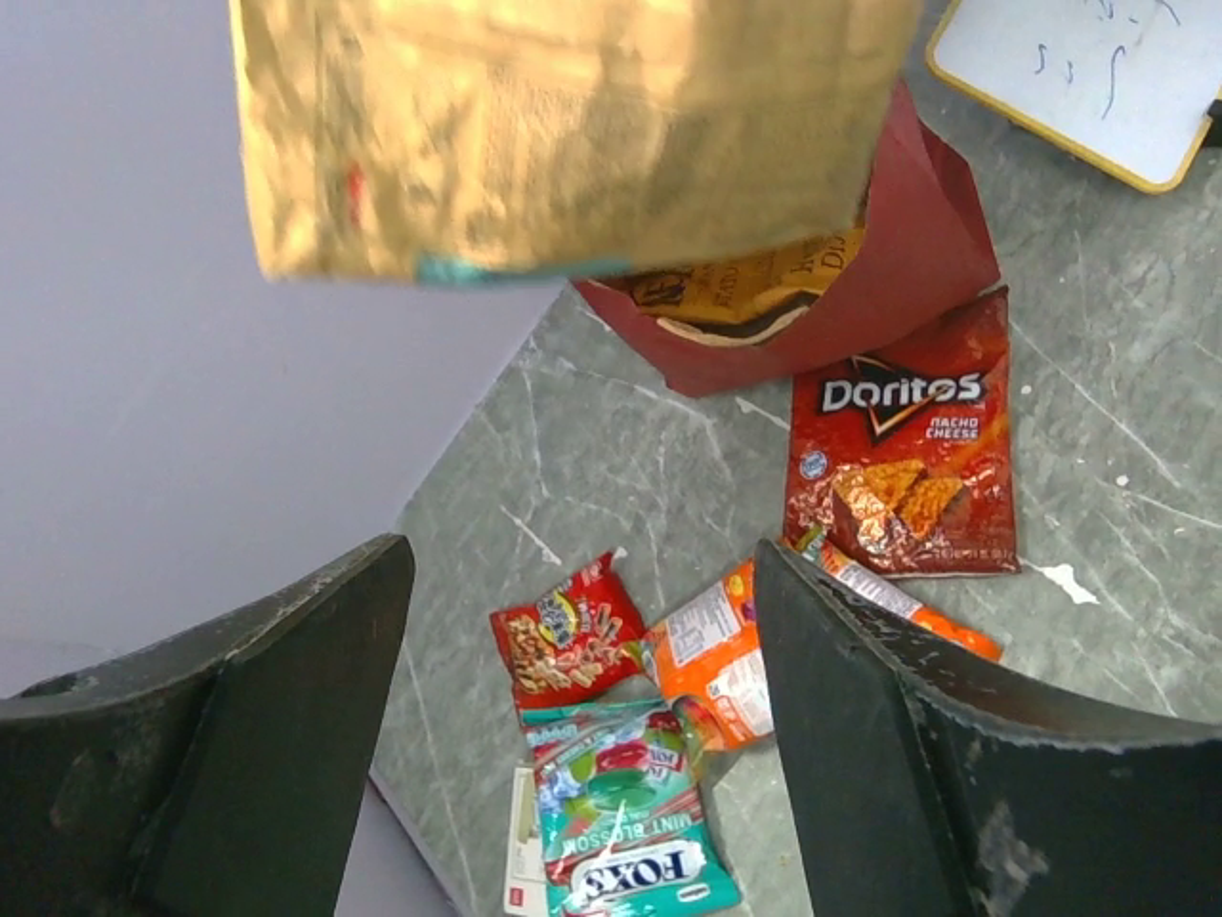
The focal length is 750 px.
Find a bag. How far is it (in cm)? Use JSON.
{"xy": [434, 142], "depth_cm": 26.2}
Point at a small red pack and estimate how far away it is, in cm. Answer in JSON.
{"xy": [902, 428], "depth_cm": 58.9}
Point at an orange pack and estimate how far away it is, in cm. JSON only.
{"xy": [701, 654], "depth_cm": 57.2}
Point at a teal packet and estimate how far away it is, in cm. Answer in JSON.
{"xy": [631, 851], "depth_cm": 54.8}
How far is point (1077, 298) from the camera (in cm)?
57.9
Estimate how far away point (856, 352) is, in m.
0.588
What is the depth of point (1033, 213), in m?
0.620
